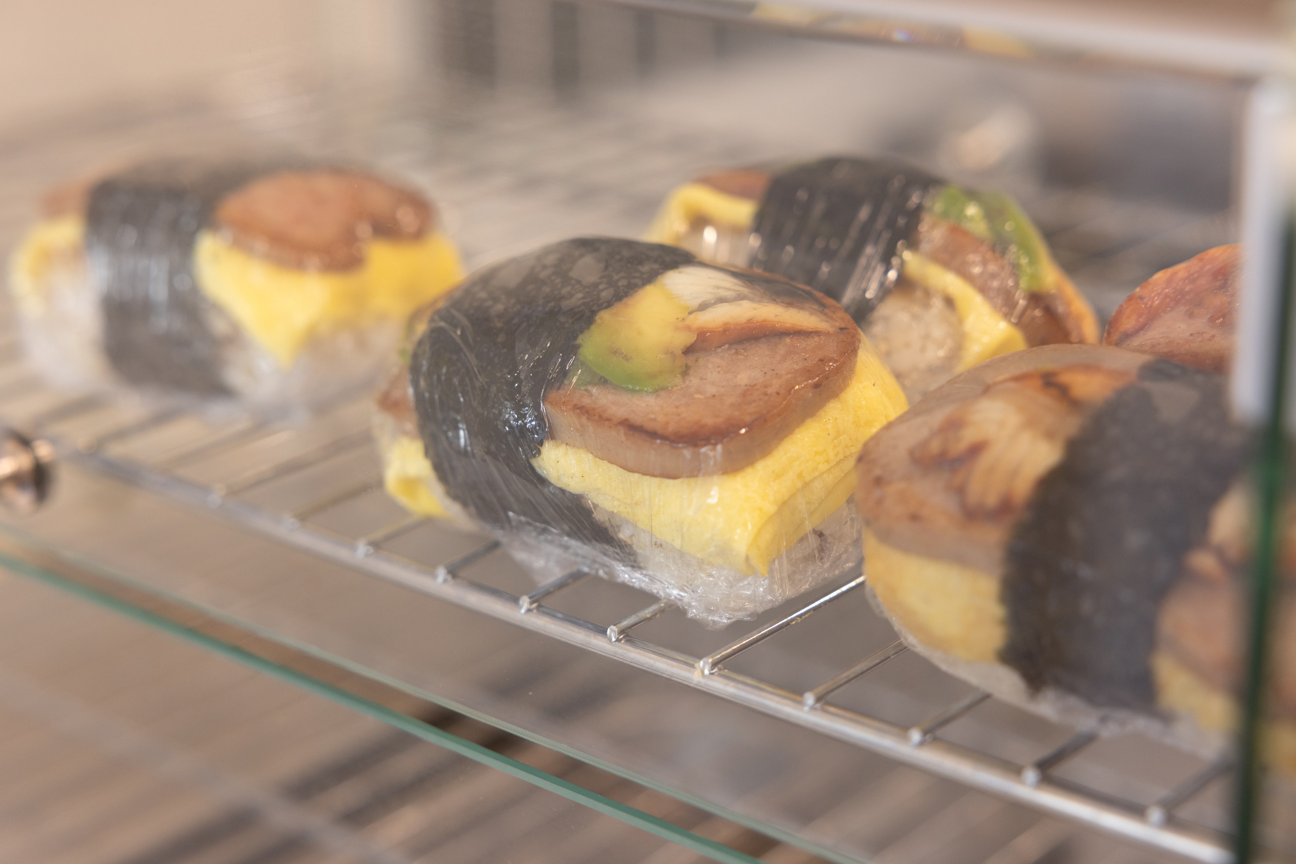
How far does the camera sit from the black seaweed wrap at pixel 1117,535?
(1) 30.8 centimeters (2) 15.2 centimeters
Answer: (1)
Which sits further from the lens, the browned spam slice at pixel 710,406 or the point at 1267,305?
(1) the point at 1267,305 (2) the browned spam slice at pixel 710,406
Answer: (2)
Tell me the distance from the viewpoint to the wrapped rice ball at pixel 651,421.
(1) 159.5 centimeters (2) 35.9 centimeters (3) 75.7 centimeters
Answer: (2)
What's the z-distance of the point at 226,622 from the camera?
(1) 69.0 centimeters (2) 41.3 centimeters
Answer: (2)
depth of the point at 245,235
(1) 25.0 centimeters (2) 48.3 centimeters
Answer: (2)
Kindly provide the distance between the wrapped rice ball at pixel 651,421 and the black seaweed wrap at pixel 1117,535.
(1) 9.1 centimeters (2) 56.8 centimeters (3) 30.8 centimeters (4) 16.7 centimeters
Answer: (1)
